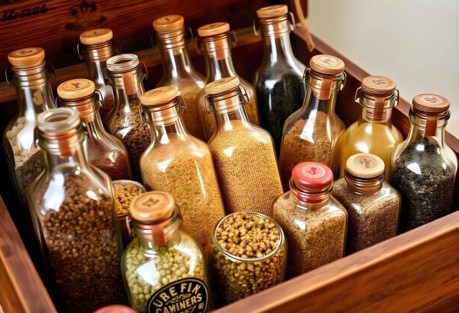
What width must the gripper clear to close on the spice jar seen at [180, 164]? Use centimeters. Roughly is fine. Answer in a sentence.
The true width of the spice jar seen at [180, 164] is 6 centimeters.

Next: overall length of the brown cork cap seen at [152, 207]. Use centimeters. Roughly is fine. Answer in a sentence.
The object referred to as the brown cork cap seen at [152, 207] is roughly 3 centimeters long.

